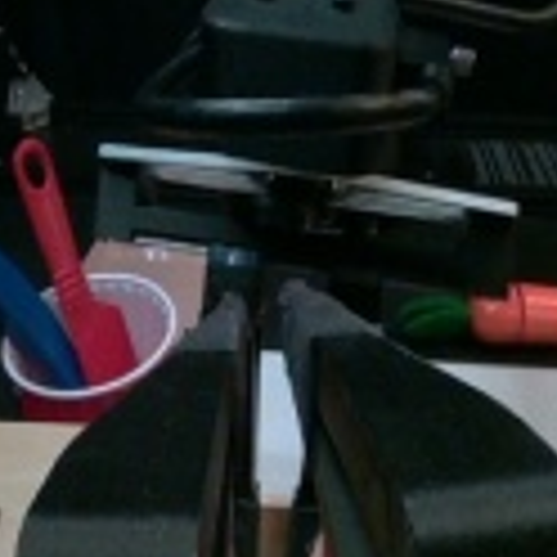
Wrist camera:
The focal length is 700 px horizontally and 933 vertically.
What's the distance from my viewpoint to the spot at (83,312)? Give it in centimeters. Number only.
39.8

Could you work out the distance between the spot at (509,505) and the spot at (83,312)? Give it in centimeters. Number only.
35.0

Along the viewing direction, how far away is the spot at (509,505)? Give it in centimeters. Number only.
7.6

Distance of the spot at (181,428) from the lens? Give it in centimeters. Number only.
9.2

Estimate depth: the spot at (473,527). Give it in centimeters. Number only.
7.5

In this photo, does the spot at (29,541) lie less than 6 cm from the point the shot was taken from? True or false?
False

